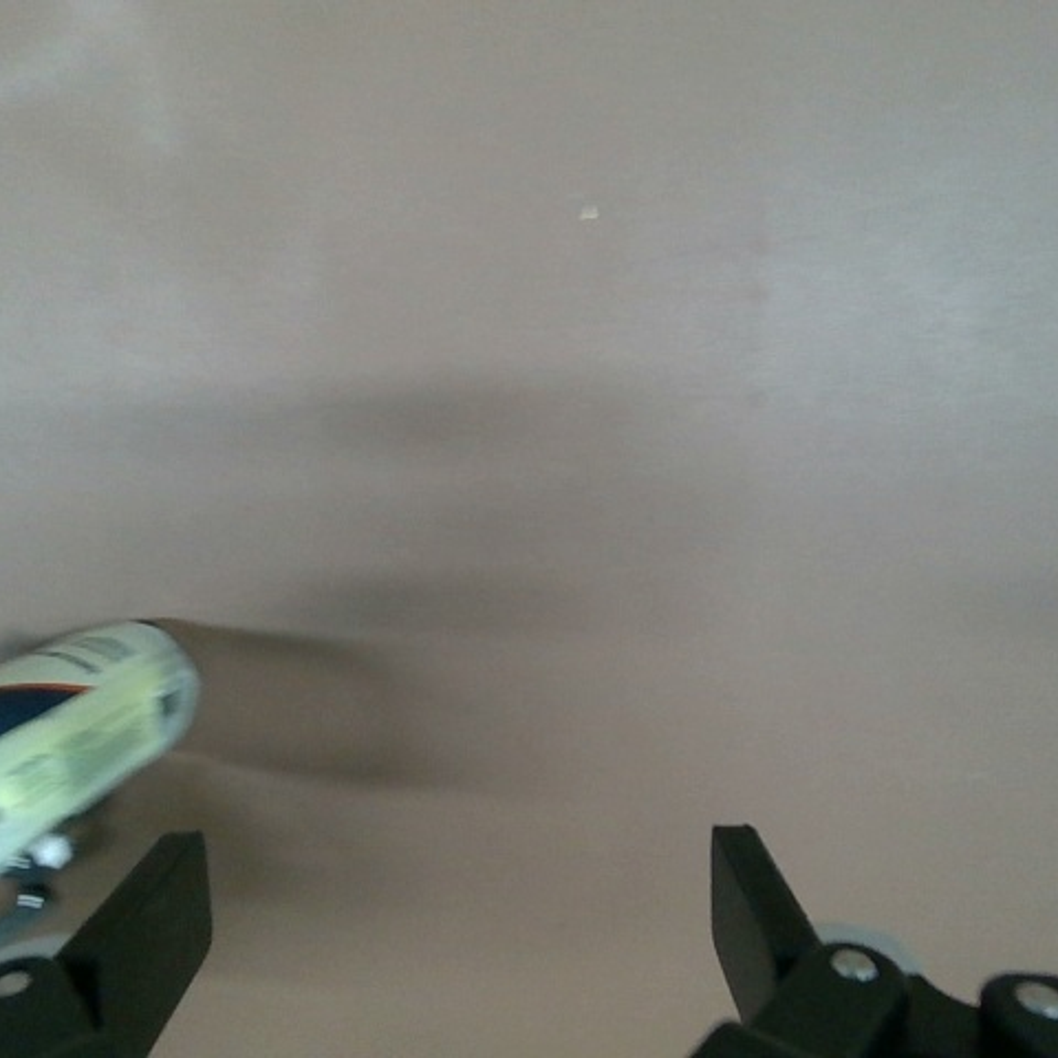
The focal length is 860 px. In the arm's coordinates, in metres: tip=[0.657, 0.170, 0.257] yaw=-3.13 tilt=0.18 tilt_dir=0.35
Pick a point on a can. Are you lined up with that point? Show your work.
Can: pixel (5, 761)
Going straight down, the gripper lands at: (578, 562)
Error right in the picture ≈ -0.208 m
Error up in the picture ≈ -0.054 m
Picture right, in the arm's axes = (cos(yaw), sin(yaw)) = (cos(-3.13), sin(-3.13)) = (-1.000, -0.012)
Picture up, in the arm's axes = (-sin(yaw), cos(yaw)) = (0.012, -1.000)
Move = error right * picture right + error up * picture up = -0.208 * (-1.000, -0.012) + (-0.054) * (0.012, -1.000) = (0.207, 0.056) m
New position = tip + move = (0.657, 0.170) + (0.207, 0.056) = (0.864, 0.226) m
Distance to move = sqrt(0.207^2 + 0.056^2) = 0.214 m
Lined up (within 0.02 m)? 0.214 >= 0.02, so no
